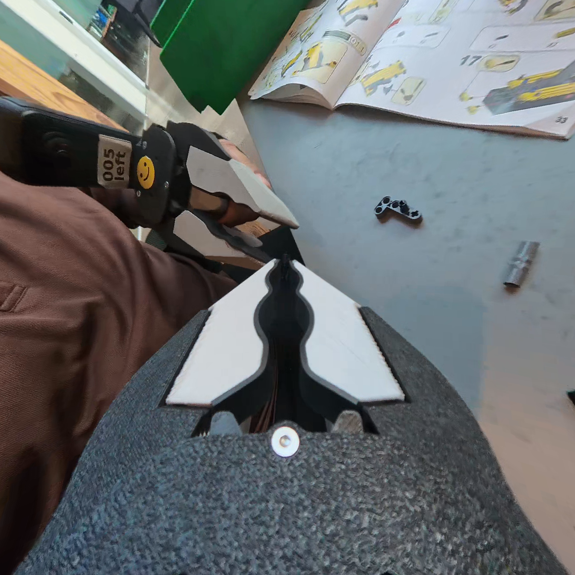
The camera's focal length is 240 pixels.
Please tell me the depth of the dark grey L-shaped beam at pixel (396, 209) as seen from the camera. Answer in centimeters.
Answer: It's roughly 16.8 cm from the lens.
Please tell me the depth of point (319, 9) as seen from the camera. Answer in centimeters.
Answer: It's roughly 29.4 cm from the lens.
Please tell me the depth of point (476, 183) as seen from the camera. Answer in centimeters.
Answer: It's roughly 15.0 cm from the lens.
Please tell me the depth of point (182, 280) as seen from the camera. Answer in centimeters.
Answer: It's roughly 28.9 cm from the lens.
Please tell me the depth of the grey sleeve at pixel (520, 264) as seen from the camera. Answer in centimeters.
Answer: It's roughly 12.2 cm from the lens.
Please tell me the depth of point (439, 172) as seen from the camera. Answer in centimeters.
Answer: It's roughly 16.5 cm from the lens.
